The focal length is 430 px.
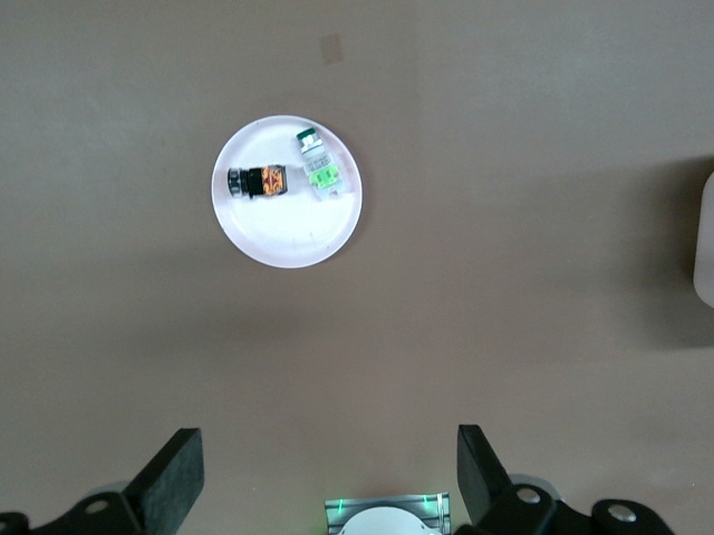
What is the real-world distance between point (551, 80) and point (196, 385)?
2.019ft

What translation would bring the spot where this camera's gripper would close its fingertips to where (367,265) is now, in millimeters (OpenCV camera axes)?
(20, -71, 406)

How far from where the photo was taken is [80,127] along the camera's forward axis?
1.741 feet

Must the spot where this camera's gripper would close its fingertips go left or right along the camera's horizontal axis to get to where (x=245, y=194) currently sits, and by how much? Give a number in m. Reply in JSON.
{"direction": "left", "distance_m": 0.131}

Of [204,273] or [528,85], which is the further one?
[204,273]

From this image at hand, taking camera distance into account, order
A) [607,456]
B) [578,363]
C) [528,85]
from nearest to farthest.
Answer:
[528,85] → [578,363] → [607,456]

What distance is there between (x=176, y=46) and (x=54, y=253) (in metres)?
0.318

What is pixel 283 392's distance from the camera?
2.048 ft

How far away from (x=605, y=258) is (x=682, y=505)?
0.427 meters

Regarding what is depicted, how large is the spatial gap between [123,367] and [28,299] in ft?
0.513

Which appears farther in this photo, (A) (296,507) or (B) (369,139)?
(A) (296,507)

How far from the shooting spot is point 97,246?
1.875ft

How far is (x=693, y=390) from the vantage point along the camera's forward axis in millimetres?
607

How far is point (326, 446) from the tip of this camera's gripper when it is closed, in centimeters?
52.4

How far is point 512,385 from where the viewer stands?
612 millimetres

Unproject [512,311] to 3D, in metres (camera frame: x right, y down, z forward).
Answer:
(0.205, 0.053, 0.583)

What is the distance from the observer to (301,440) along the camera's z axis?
0.645 meters

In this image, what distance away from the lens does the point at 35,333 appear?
60.7cm

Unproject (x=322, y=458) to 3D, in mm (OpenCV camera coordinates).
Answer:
(-57, 283, 653)

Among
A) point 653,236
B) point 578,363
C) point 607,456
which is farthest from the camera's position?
point 607,456

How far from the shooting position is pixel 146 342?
1.993 ft

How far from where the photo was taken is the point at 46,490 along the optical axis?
0.682m

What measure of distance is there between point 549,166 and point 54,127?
0.615 m

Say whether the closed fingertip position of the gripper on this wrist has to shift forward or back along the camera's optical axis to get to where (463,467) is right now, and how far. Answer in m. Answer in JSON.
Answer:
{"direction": "back", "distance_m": 0.023}

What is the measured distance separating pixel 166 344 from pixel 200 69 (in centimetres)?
36.7

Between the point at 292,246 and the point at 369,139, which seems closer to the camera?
the point at 369,139

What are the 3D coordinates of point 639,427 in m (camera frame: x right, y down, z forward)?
(0.408, 0.227, 0.625)
